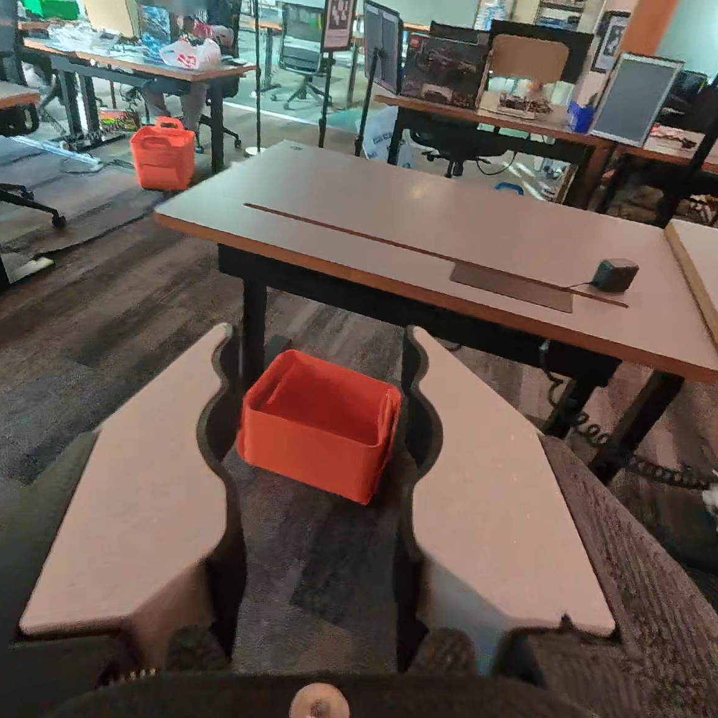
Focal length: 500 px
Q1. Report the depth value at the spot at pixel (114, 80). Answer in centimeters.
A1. 298.6 centimeters

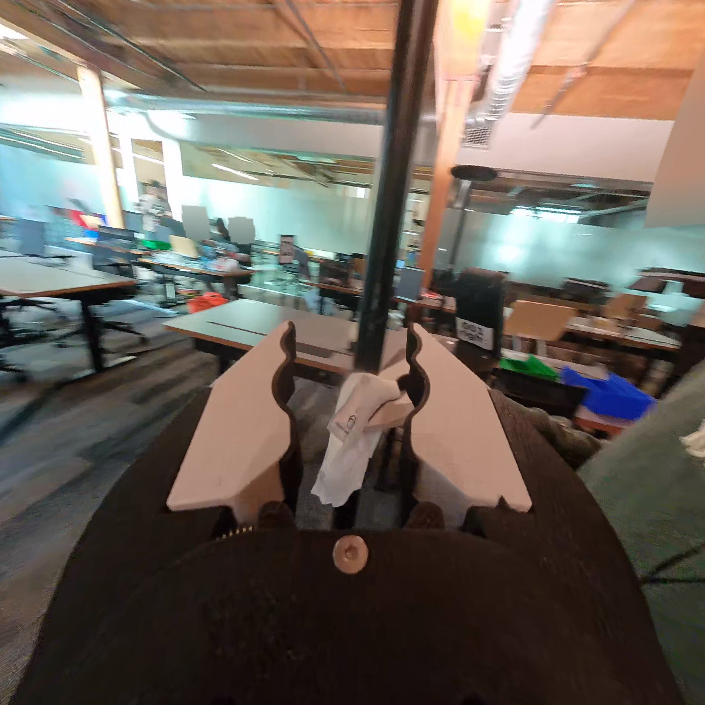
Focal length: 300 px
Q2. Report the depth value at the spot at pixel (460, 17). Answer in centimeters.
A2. 218.4 centimeters

